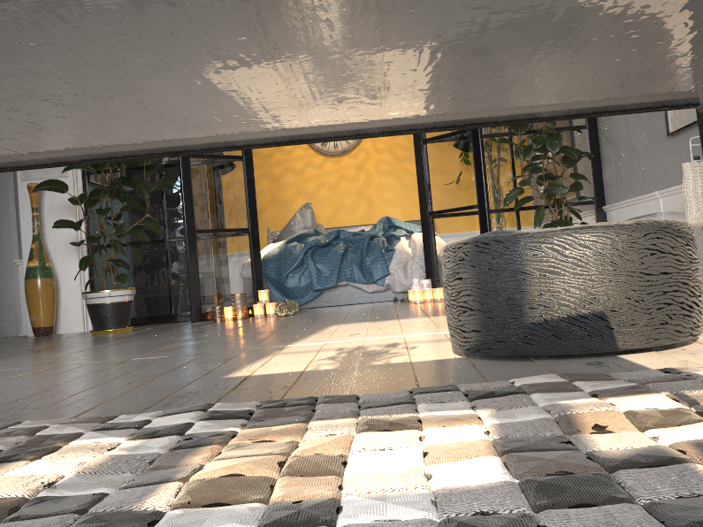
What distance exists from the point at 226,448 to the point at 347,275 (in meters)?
5.14

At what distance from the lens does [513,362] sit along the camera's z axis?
208cm

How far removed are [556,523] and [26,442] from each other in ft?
3.33

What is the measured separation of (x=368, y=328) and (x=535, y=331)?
1.74 metres

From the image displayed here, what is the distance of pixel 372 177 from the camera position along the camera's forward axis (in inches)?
341

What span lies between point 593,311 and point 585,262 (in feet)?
0.41

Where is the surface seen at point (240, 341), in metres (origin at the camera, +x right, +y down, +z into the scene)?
(-0.50, 0.35, 3.57)

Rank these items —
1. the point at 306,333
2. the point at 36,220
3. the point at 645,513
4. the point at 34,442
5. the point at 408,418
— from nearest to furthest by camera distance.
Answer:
the point at 645,513 < the point at 408,418 < the point at 34,442 < the point at 306,333 < the point at 36,220

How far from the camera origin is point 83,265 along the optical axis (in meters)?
5.23

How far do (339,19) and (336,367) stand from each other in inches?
71.5

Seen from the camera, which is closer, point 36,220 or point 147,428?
point 147,428

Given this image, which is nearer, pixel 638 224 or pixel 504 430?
pixel 504 430

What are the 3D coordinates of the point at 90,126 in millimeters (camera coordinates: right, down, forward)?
(-282, -149, 844)

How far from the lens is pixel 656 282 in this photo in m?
1.98

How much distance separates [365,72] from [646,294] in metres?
1.48

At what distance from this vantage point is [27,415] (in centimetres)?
189

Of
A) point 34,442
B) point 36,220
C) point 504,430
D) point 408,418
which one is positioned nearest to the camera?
point 504,430

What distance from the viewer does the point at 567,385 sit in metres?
1.49

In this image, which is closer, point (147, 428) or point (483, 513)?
point (483, 513)

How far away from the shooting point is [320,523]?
82 centimetres

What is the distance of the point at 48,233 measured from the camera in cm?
594

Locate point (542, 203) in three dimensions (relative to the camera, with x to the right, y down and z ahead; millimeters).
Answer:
(1457, -456, 5940)

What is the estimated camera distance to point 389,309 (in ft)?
17.4
